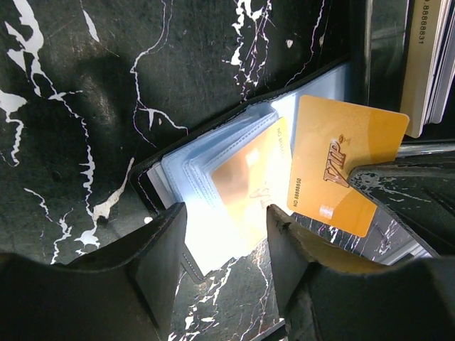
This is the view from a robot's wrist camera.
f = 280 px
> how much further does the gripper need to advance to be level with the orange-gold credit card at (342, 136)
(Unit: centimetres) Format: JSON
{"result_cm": 2.9}
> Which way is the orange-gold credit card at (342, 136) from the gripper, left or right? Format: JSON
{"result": "right"}
